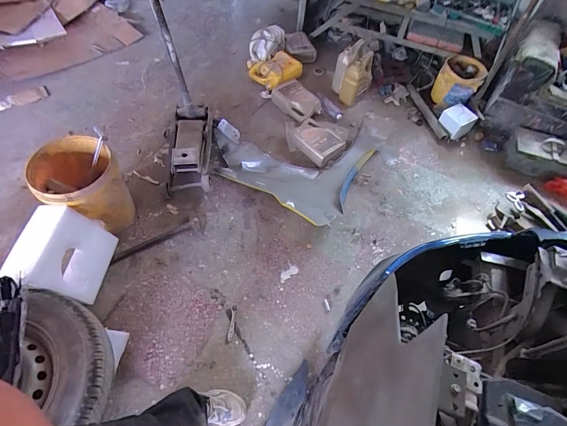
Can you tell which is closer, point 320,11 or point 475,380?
point 475,380

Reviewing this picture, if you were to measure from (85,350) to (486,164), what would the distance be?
86.65 inches

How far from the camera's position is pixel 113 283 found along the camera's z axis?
138.0cm

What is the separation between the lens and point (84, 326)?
1.075m

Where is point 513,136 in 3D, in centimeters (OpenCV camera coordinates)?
(139.6, -46.5, 197.0)

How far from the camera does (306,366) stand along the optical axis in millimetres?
1264

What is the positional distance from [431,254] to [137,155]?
5.213ft

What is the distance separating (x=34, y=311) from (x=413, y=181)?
179.3 centimetres

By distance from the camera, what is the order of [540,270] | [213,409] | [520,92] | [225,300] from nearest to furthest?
[540,270] → [213,409] → [225,300] → [520,92]

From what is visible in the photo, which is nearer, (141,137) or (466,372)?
(466,372)

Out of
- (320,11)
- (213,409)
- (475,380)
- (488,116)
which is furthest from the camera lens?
(320,11)

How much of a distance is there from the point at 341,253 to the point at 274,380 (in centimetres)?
63.1

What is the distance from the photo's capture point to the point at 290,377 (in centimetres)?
124.0

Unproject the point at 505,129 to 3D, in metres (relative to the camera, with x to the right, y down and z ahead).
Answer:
(1.406, -0.530, 2.061)

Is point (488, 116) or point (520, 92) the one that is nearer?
point (520, 92)

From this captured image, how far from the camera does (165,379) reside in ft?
3.974

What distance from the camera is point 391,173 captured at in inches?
72.86

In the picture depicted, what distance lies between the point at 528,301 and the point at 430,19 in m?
2.033

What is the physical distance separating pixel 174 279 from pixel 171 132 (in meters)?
0.883

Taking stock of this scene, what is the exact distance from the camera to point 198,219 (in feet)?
5.159

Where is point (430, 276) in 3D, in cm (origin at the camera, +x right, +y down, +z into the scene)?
(51.3, 22.1, 113.1)

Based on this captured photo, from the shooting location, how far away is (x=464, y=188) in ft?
6.055

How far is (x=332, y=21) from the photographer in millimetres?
2395
